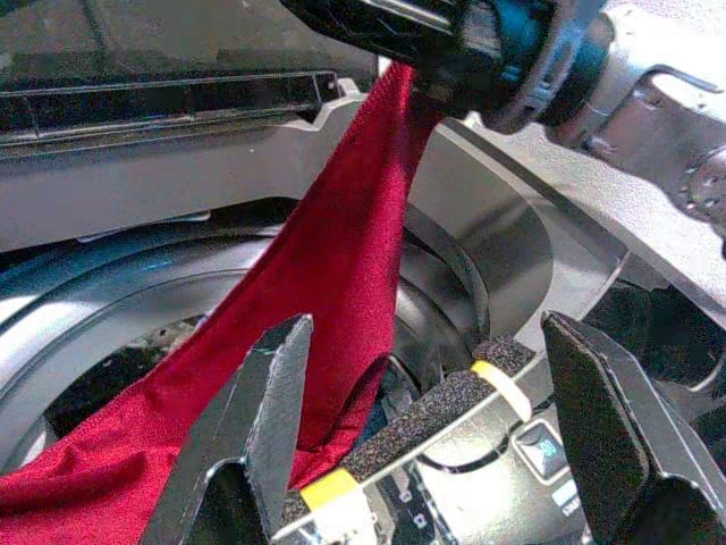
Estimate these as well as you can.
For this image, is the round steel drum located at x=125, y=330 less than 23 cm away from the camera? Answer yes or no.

no

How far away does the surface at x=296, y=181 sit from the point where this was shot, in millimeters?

413 mm

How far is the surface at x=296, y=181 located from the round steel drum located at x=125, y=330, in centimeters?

21 cm

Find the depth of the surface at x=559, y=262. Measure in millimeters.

277 mm

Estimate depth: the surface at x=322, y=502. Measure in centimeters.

16 cm

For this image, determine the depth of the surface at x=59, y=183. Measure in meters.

0.31 m

